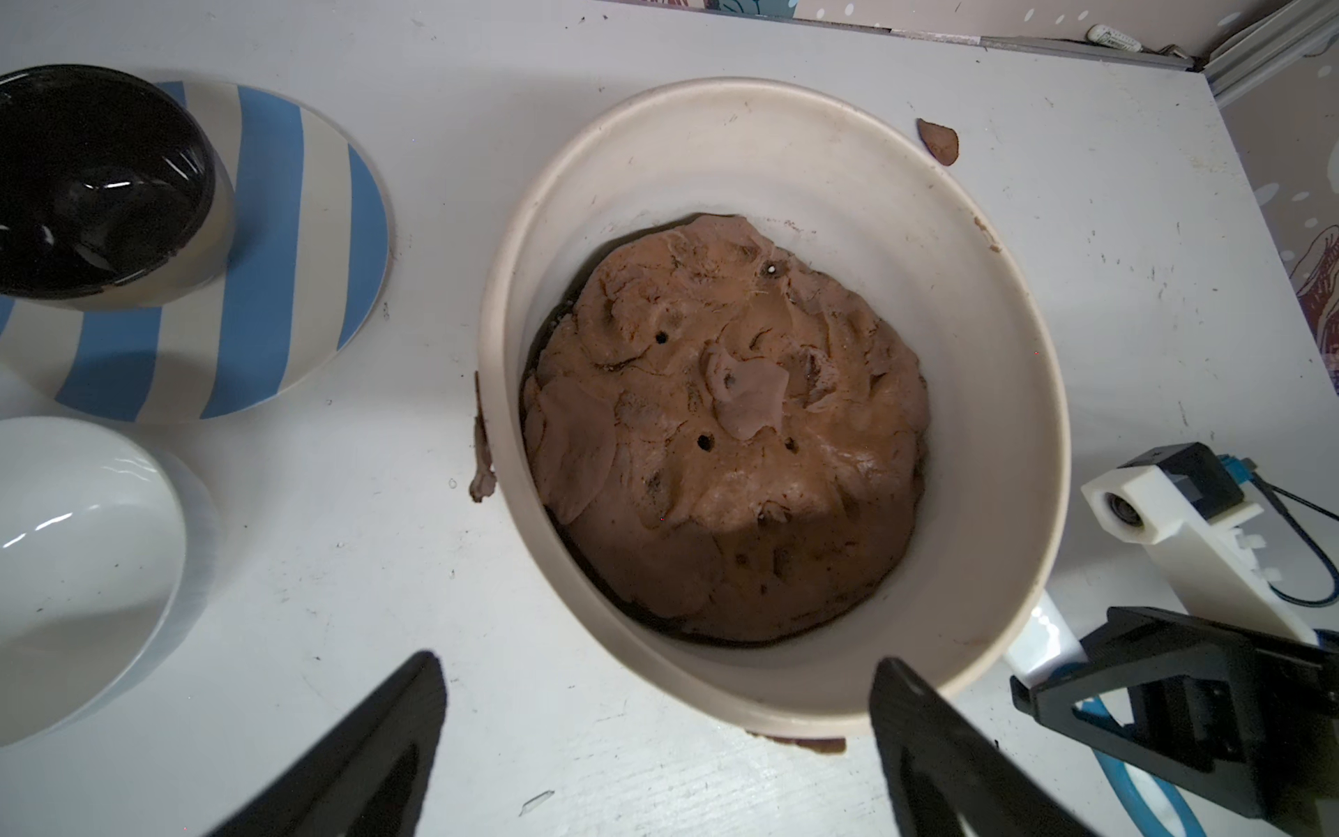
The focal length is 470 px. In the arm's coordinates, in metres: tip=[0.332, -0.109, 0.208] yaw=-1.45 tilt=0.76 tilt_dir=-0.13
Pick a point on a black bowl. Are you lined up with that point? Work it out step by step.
Black bowl: at (104, 152)
Spot straight below the gripper: (637, 648)
Error right in the picture ~ -0.256 m
Error up in the picture ~ 0.208 m
Picture right, in the arm's axes = (cos(yaw), sin(yaw)) = (cos(-1.45), sin(-1.45)) = (0.121, -0.993)
Picture up, in the arm's axes = (-sin(yaw), cos(yaw)) = (0.993, 0.121)
Move = error right * picture right + error up * picture up = -0.256 * (0.121, -0.993) + 0.208 * (0.993, 0.121) = (0.176, 0.279) m
Target = tip + move = (0.332, -0.109) + (0.176, 0.279) = (0.508, 0.170) m
Length of the move = sqrt(0.176**2 + 0.279**2) = 0.330 m
Lined up (within 0.02 m)? 0.330 >= 0.02, so no
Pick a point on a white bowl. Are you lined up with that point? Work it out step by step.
White bowl: at (769, 152)
Spot straight below the gripper: (637, 648)
Error right in the picture ~ 0.059 m
Error up in the picture ~ 0.172 m
Picture right, in the arm's axes = (cos(yaw), sin(yaw)) = (cos(-1.45), sin(-1.45)) = (0.121, -0.993)
Picture up, in the arm's axes = (-sin(yaw), cos(yaw)) = (0.993, 0.121)
Move = error right * picture right + error up * picture up = 0.059 * (0.121, -0.993) + 0.172 * (0.993, 0.121) = (0.178, -0.038) m
Target = tip + move = (0.332, -0.109) + (0.178, -0.038) = (0.510, -0.147) m
Length of the move = sqrt(0.178**2 + (-0.038)**2) = 0.182 m
Lined up (within 0.02 m)? 0.182 >= 0.02, so no
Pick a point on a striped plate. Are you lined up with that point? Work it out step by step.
Striped plate: at (192, 358)
Spot straight below the gripper: (637, 648)
Error right in the picture ~ -0.220 m
Error up in the picture ~ 0.118 m
Picture right, in the arm's axes = (cos(yaw), sin(yaw)) = (cos(-1.45), sin(-1.45)) = (0.121, -0.993)
Picture up, in the arm's axes = (-sin(yaw), cos(yaw)) = (0.993, 0.121)
Move = error right * picture right + error up * picture up = -0.220 * (0.121, -0.993) + 0.118 * (0.993, 0.121) = (0.091, 0.233) m
Target = tip + move = (0.332, -0.109) + (0.091, 0.233) = (0.423, 0.124) m
Length of the move = sqrt(0.091**2 + 0.233**2) = 0.250 m
Lined up (within 0.02 m)? 0.250 >= 0.02, so no
